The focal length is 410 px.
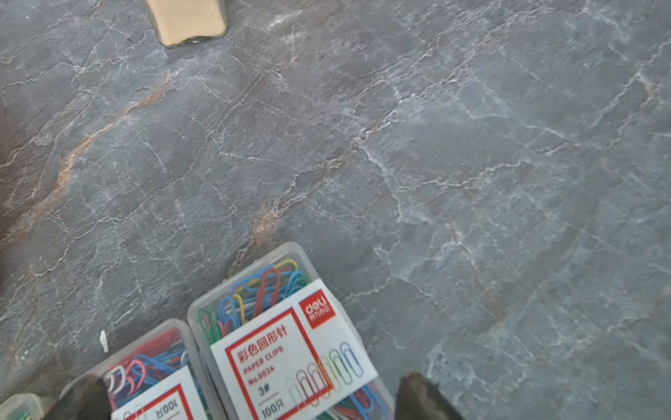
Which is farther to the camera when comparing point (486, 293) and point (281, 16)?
point (281, 16)

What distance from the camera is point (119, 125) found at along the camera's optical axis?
20.8 centimetres

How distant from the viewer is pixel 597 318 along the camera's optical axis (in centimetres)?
19.0

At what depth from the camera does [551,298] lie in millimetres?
192

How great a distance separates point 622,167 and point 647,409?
3.60 inches

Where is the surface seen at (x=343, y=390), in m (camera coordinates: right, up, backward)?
(0.001, -0.056, -0.150)

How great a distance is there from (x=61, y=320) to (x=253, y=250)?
9.3cm

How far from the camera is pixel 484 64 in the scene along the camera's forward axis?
231mm

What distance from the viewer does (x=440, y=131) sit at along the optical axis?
0.216 metres

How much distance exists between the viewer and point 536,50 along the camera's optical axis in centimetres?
23.5

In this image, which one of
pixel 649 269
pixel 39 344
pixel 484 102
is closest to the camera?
pixel 39 344

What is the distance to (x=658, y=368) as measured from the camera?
18.5 centimetres

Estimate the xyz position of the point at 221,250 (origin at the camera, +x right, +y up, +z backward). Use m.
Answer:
(-0.055, -0.017, -0.189)

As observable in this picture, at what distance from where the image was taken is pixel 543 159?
213 mm

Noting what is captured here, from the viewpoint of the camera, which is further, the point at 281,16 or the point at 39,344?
the point at 281,16

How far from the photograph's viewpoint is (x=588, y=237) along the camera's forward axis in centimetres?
20.1

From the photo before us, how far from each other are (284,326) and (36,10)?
0.259 metres

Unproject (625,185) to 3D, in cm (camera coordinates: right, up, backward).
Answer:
(12.3, 1.2, -21.1)

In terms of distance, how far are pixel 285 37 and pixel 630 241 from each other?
185 mm

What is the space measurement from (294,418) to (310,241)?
0.070 m

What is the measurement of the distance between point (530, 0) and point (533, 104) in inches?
2.63

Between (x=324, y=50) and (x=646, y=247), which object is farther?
(x=324, y=50)

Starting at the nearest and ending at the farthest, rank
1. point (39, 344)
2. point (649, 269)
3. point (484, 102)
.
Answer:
point (39, 344)
point (649, 269)
point (484, 102)
